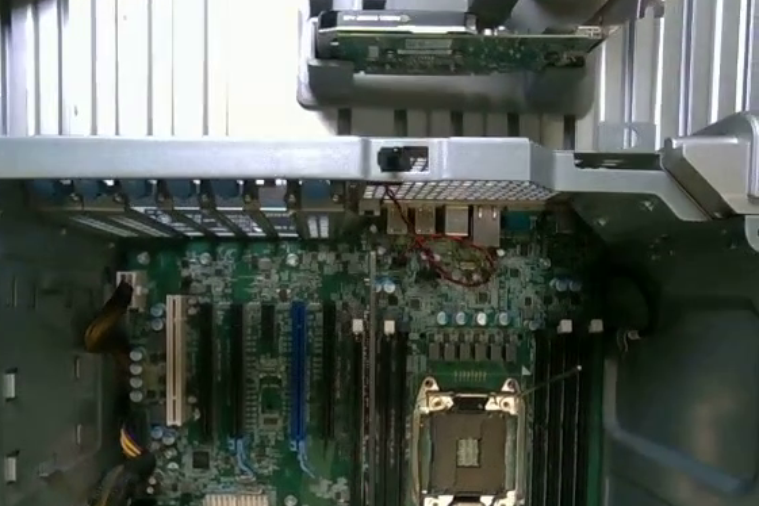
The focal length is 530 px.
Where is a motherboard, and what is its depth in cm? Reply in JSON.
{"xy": [387, 368], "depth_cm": 35.9}
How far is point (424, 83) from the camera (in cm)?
36.9
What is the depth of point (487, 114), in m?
0.38
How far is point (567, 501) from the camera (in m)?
0.36
